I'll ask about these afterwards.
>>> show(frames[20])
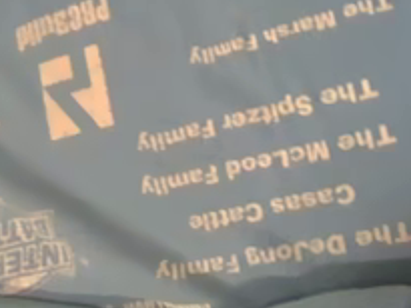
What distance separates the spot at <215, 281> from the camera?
12.0 in
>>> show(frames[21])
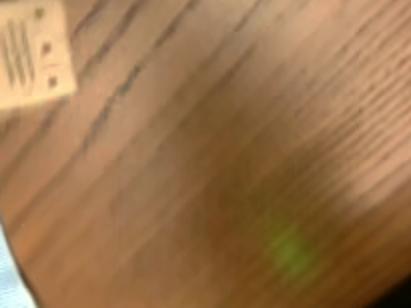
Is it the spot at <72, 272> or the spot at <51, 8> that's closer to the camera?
the spot at <51, 8>
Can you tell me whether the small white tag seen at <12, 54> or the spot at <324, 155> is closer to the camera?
the small white tag seen at <12, 54>
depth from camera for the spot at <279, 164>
7.2 in
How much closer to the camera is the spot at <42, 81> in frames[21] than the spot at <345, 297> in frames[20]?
5.5 in
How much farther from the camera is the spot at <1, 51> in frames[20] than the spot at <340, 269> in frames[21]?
4.3 in
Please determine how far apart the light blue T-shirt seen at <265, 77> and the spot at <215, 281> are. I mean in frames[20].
3.8 in
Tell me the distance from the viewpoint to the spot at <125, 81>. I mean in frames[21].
5.9 in
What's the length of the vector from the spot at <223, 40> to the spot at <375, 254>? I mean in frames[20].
4.4 in
